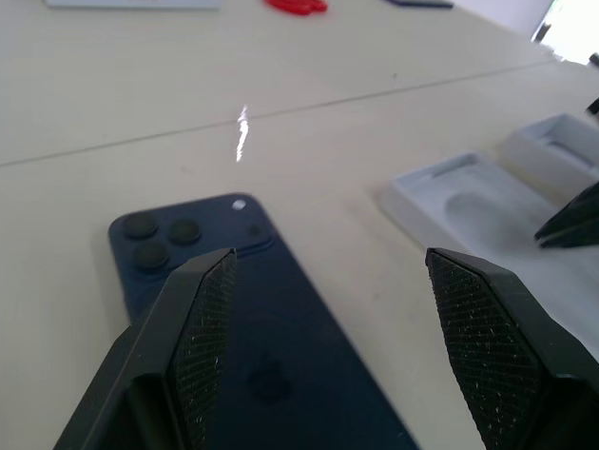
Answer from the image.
<question>How far off is pixel 342,344 from whoever took this picture? (Unit: cm) Roughly is fine.</question>
<answer>15 cm.</answer>
<question>How far off is pixel 404,208 from whoever took this picture? (Unit: cm) Roughly is fine.</question>
<answer>22 cm.</answer>
<question>How far off is pixel 402,253 from whoever took this picture? (Unit: cm) Roughly is fine.</question>
<answer>21 cm.</answer>
<question>How far off is pixel 507,150 from whoever took this picture? (Unit: cm) Roughly is fine.</question>
<answer>31 cm.</answer>
<question>How far off is pixel 506,170 from whoever took this picture? (Unit: cm) Roughly is fine.</question>
<answer>30 cm.</answer>
<question>How far off is pixel 133,264 from whoever took this picture? (Unit: cm) Roughly is fine.</question>
<answer>16 cm.</answer>
<question>How far off is pixel 404,208 from pixel 507,150? (Unit: cm) Roughly is fine.</question>
<answer>15 cm.</answer>
<question>Tell me the distance between pixel 506,170 and pixel 342,344. (Unit: cm) Roughly is fine.</question>
<answer>23 cm.</answer>
